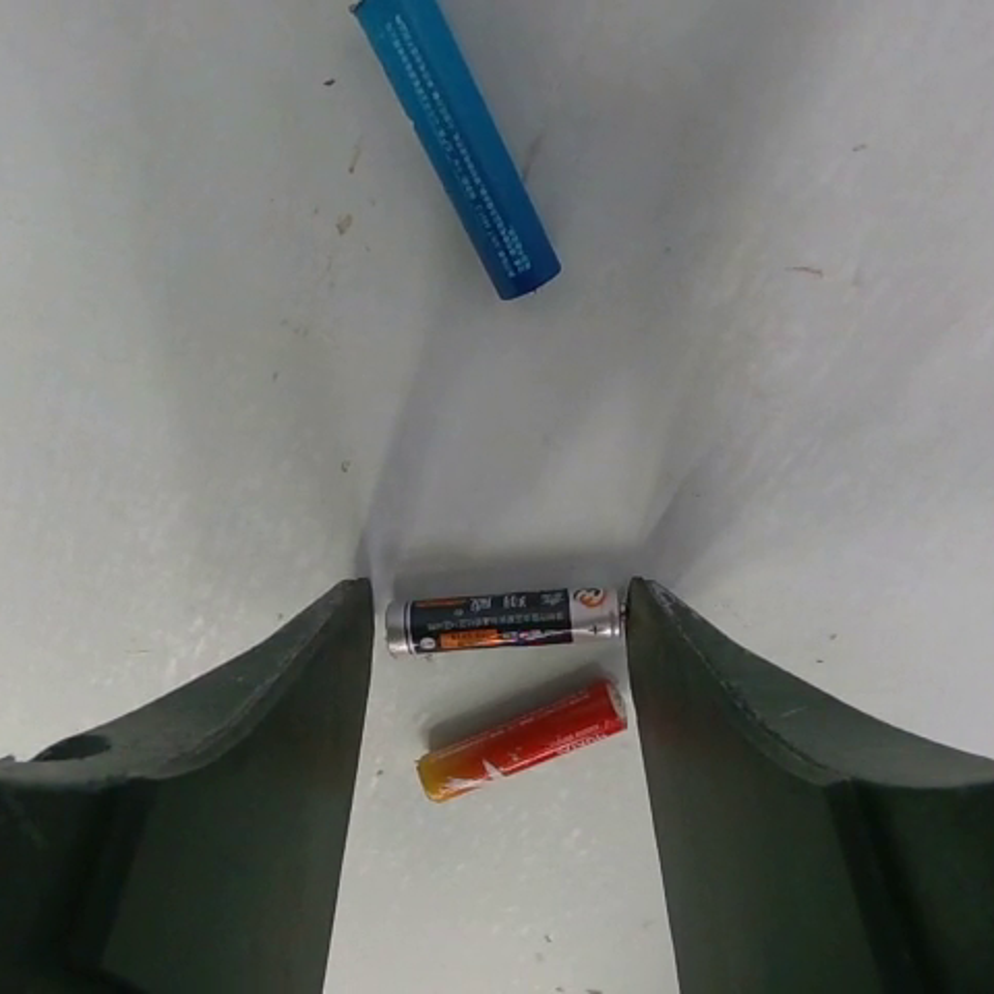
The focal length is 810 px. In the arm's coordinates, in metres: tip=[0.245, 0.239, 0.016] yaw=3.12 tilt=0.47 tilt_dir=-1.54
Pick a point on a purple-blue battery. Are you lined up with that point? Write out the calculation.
Purple-blue battery: at (408, 32)
Where the gripper would land: (497, 593)
Error right in the image ≈ -0.009 m
Error up in the image ≈ 0.089 m
Image right, in the arm's axes = (cos(yaw), sin(yaw)) = (cos(3.12), sin(3.12)) = (-1.000, 0.022)
Image up, in the arm's axes = (-sin(yaw), cos(yaw)) = (-0.022, -1.000)
Move = error right · image right + error up · image up = -0.009 · (-1.000, 0.022) + 0.089 · (-0.022, -1.000) = (0.007, -0.089) m
New position = tip + move = (0.245, 0.239) + (0.007, -0.089) = (0.252, 0.150) m
Length of the move = √(0.007² + (-0.089)²) = 0.089 m
Lined up (within 0.02 m)? 0.089 ≥ 0.02, so no
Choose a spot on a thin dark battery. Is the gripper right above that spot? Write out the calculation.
Thin dark battery: at (562, 616)
Where the gripper would land: (497, 593)
Error right in the image ≈ 0.012 m
Error up in the image ≈ -0.004 m
Image right, in the arm's axes = (cos(yaw), sin(yaw)) = (cos(3.12), sin(3.12)) = (-1.000, 0.022)
Image up, in the arm's axes = (-sin(yaw), cos(yaw)) = (-0.022, -1.000)
Move = error right · image right + error up · image up = 0.012 · (-1.000, 0.022) + (-0.004) · (-0.022, -1.000) = (-0.012, 0.004) m
New position = tip + move = (0.245, 0.239) + (-0.012, 0.004) = (0.233, 0.243) m
Length of the move = √((-0.012)² + 0.004²) = 0.013 m
Lined up (within 0.02 m)? 0.013 < 0.02, so yes
